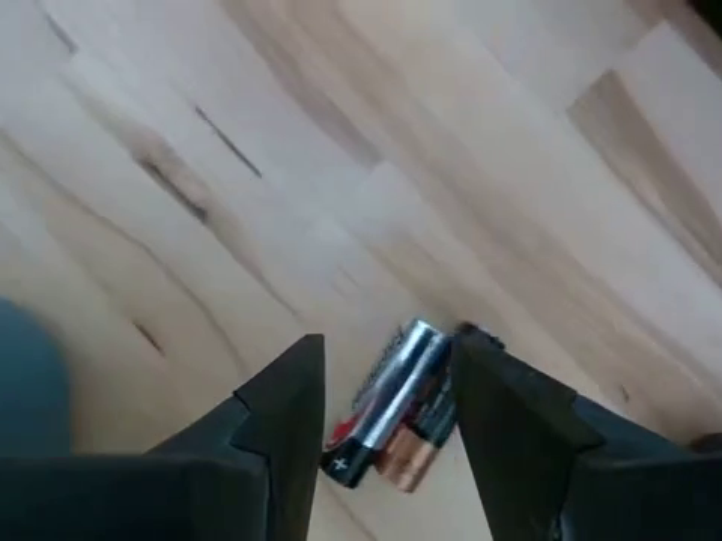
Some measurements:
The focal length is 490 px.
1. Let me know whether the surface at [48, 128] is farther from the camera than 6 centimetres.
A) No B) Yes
B)
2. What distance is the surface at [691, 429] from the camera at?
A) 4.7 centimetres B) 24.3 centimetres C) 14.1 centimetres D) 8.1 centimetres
C)
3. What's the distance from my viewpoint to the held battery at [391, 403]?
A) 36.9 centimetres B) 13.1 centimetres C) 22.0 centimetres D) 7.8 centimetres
B)
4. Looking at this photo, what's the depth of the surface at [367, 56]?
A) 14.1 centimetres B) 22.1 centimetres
A)
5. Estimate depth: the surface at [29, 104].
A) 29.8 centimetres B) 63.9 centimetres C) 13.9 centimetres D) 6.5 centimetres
C)
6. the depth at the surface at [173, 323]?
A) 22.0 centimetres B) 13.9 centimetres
B)
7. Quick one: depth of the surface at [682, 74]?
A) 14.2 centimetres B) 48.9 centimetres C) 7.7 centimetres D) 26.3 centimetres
A)
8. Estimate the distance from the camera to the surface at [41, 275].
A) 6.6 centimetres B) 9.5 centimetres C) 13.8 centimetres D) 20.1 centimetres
C)
